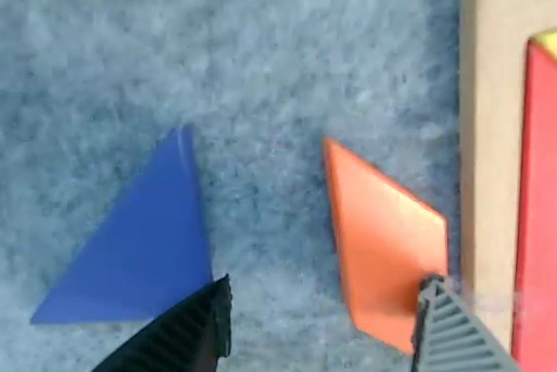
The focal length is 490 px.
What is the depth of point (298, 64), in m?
0.099
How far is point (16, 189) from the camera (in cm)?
11.2
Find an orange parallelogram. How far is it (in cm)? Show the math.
Location: (389, 235)
Opposite edges: (338, 249), (446, 235)
Size in pixels = sqrt((446 - 338)^2 + (249 - 235)^2) = 109 px
Physical size: about 2.4 cm
Distance = focal length * physical size / size in pixels = 490 * 2.4 / 109 = 10.8 cm
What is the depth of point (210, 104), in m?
0.103
